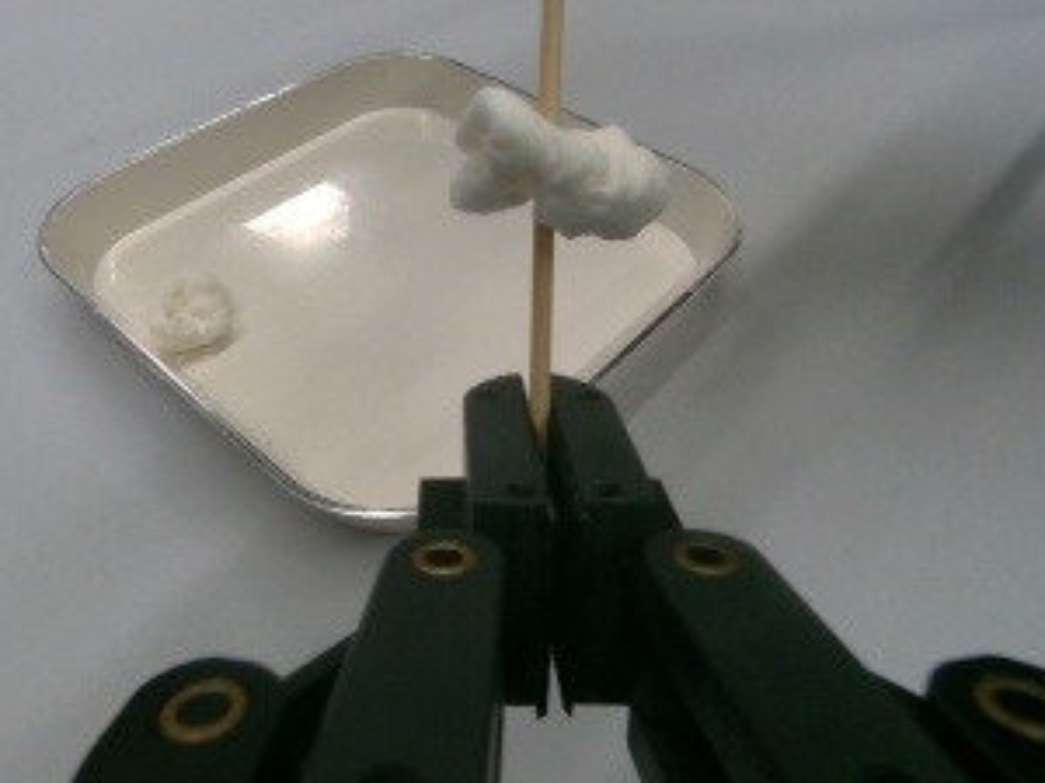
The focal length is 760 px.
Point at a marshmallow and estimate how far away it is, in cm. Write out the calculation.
Pixel: (193, 311)
Edges: (155, 313), (231, 313)
Size in pixels = 231 − 155 = 76 px
Real size ≈ 1.8 cm
Depth = focal length × real size ÷ size in pixels = 760 × 1.8 ÷ 76 = 18.0 cm
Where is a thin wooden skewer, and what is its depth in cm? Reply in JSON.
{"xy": [541, 388], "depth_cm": 10.1}
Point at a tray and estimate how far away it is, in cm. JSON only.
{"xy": [287, 200], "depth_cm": 23.6}
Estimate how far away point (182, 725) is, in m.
0.056
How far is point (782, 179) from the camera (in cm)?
25.1
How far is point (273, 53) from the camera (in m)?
0.304
